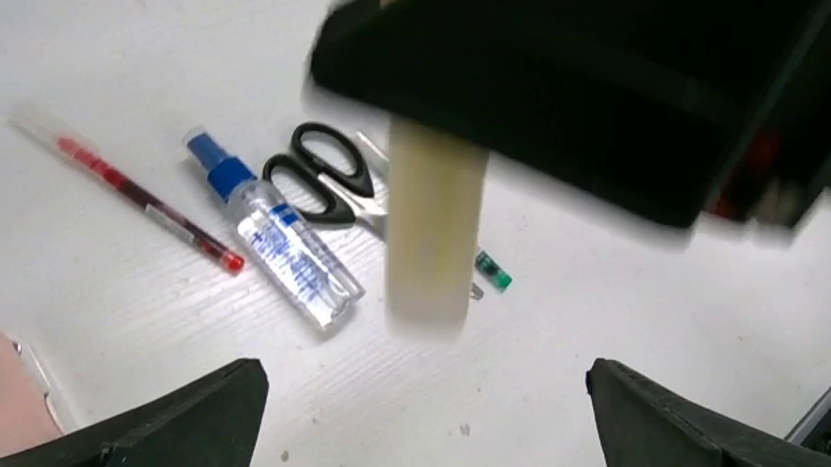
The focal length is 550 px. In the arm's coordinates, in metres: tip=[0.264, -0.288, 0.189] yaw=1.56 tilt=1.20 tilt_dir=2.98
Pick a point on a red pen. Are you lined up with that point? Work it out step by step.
Red pen: pixel (32, 121)
Going straight down, the gripper lands at: (329, 421)
Error right in the image ≈ -0.168 m
Error up in the image ≈ 0.152 m
Image right, in the arm's axes = (cos(yaw), sin(yaw)) = (cos(1.56), sin(1.56)) = (0.011, 1.000)
Image up, in the arm's axes = (-sin(yaw), cos(yaw)) = (-1.000, 0.011)
Move = error right × image right + error up × image up = -0.168 × (0.011, 1.000) + 0.152 × (-1.000, 0.011) = (-0.154, -0.166) m
New position = tip + move = (0.264, -0.288) + (-0.154, -0.166) = (0.110, -0.454) m
Length of the move = √((-0.154)² + (-0.166)²) = 0.226 m
Lined up (within 0.02 m)? 0.226 ≥ 0.02, so no
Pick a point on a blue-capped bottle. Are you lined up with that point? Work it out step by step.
Blue-capped bottle: pixel (295, 257)
Going straight down, the gripper lands at: (329, 421)
Error right in the image ≈ -0.028 m
Error up in the image ≈ 0.085 m
Image right, in the arm's axes = (cos(yaw), sin(yaw)) = (cos(1.56), sin(1.56)) = (0.011, 1.000)
Image up, in the arm's axes = (-sin(yaw), cos(yaw)) = (-1.000, 0.011)
Move = error right × image right + error up × image up = -0.028 × (0.011, 1.000) + 0.085 × (-1.000, 0.011) = (-0.085, -0.027) m
New position = tip + move = (0.264, -0.288) + (-0.085, -0.027) = (0.179, -0.315) m
Length of the move = √((-0.085)² + (-0.027)²) = 0.089 m
Lined up (within 0.02 m)? 0.089 ≥ 0.02, so no
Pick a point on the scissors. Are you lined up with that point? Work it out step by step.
Scissors: pixel (343, 192)
Going straight down, the gripper lands at: (329, 421)
Error right in the image ≈ -0.001 m
Error up in the image ≈ 0.140 m
Image right, in the arm's axes = (cos(yaw), sin(yaw)) = (cos(1.56), sin(1.56)) = (0.011, 1.000)
Image up, in the arm's axes = (-sin(yaw), cos(yaw)) = (-1.000, 0.011)
Move = error right × image right + error up × image up = -0.001 × (0.011, 1.000) + 0.140 × (-1.000, 0.011) = (-0.140, 0.001) m
New position = tip + move = (0.264, -0.288) + (-0.140, 0.001) = (0.124, -0.287) m
Length of the move = √((-0.140)² + 0.001²) = 0.140 m
Lined up (within 0.02 m)? 0.140 ≥ 0.02, so no
